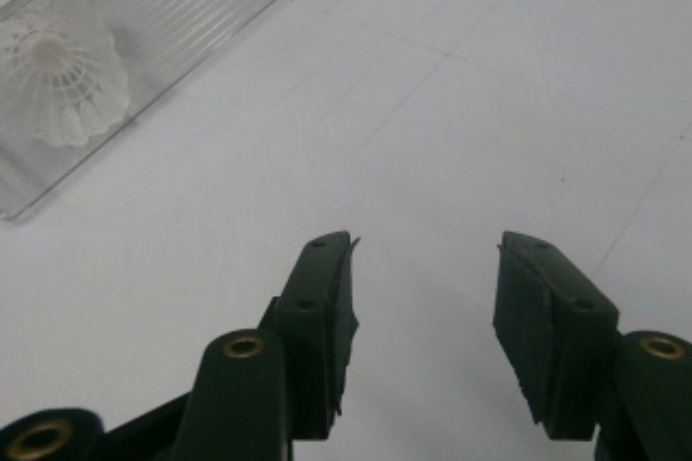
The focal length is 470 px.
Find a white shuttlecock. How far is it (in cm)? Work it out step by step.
Location: (57, 78)
Edge pixels: (1, 110), (112, 39)
Size in pixels = sqrt((112 - 1)**2 + (110 - 39)**2) = 132 px
True size ~ 8.5 cm
Distance from the camera = focal length * true size / size in pixels = 470 * 8.5 / 132 = 30.3 cm
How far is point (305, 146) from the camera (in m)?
0.232
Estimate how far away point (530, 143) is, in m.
0.209
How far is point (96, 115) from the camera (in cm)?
27.1
